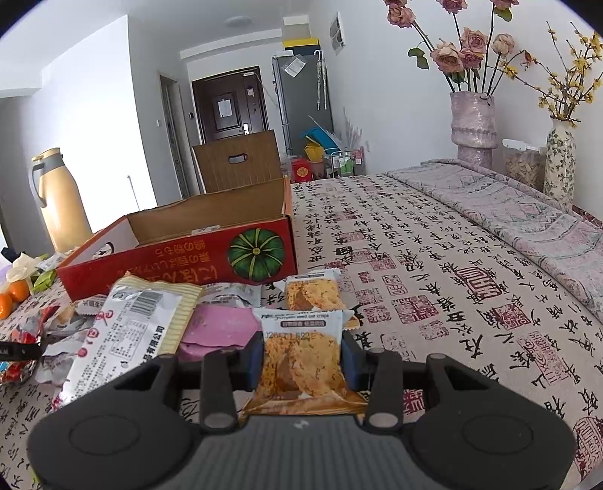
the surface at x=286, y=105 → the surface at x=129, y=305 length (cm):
307.7
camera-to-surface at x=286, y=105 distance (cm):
266.0
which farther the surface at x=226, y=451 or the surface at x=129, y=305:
surface at x=129, y=305
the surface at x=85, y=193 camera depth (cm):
232.0
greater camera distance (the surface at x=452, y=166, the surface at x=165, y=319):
surface at x=452, y=166
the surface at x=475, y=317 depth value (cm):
20.0
